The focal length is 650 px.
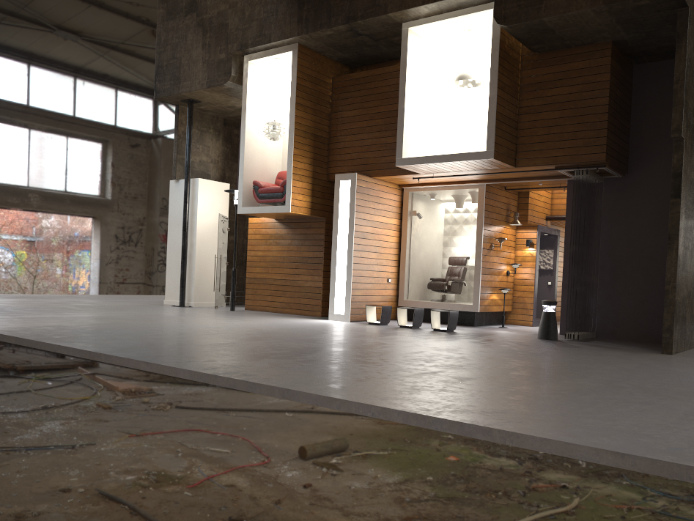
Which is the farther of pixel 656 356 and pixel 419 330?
pixel 419 330

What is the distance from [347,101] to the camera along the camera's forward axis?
47.0 feet

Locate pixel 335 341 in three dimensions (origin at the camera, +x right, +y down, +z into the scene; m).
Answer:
(-0.17, 1.16, 9.32)

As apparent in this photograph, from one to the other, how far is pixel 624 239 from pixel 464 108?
4102mm

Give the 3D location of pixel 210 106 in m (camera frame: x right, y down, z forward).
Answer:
(-3.45, -3.89, 16.68)

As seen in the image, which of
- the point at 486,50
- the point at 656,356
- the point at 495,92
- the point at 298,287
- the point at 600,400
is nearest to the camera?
the point at 600,400

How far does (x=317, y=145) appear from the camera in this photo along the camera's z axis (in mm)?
14285

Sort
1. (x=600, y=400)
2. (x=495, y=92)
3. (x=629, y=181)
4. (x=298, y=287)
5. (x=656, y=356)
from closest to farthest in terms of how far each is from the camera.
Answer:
1. (x=600, y=400)
2. (x=656, y=356)
3. (x=495, y=92)
4. (x=629, y=181)
5. (x=298, y=287)

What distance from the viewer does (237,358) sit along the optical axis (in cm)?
696

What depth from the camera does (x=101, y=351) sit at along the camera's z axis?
7.05m

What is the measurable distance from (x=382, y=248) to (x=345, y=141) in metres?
2.47

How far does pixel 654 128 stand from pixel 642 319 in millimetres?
3462

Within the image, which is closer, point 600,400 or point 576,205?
point 600,400

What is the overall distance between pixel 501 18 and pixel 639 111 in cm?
335

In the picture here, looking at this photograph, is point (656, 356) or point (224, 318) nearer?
point (656, 356)

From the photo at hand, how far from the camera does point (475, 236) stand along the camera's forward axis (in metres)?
15.5

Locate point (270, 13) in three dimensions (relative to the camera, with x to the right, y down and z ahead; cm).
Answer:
(-161, -517, 1389)

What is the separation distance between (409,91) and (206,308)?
281 inches

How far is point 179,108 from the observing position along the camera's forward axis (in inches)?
656

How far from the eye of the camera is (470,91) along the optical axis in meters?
13.4

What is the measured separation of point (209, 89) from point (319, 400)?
11.6 m

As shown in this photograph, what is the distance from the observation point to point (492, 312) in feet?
47.5

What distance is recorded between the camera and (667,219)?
1152 cm
